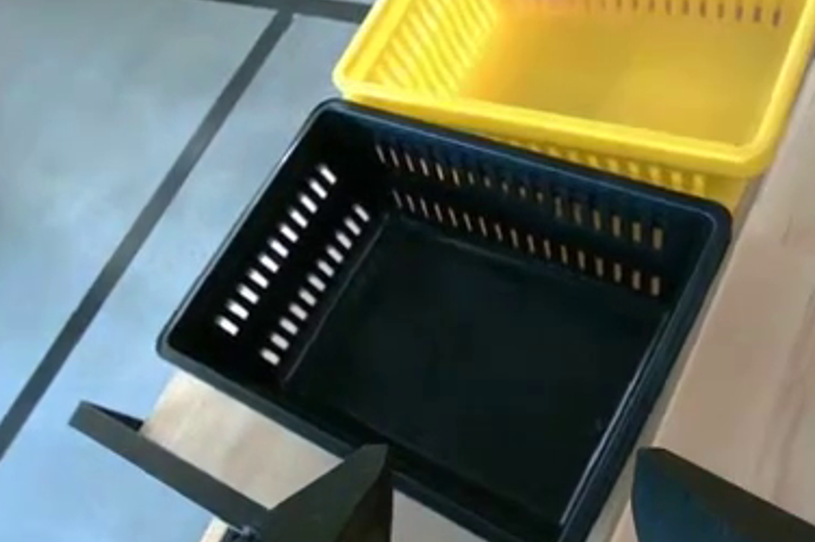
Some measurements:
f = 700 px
planar TCP move to the yellow basket at (623, 68) - Right 5.7 centimetres, up 7.0 centimetres
the black basket at (441, 308) offset from gripper (L/R) - Left 1.9 centimetres
